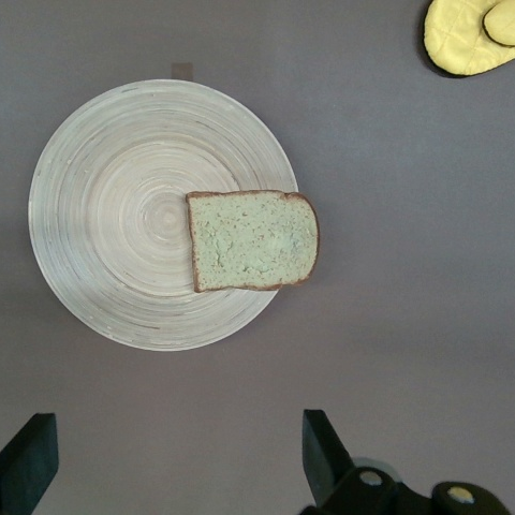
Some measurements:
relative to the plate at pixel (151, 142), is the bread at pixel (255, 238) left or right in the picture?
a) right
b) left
a) right
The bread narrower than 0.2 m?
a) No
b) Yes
b) Yes
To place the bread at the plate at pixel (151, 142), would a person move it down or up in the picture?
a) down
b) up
b) up
